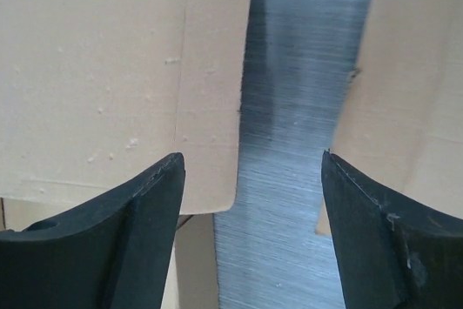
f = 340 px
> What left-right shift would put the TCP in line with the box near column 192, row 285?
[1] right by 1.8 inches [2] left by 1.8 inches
2
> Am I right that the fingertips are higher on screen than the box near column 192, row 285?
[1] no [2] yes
2
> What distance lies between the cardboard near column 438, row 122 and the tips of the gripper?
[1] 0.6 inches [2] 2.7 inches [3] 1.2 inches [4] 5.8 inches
4
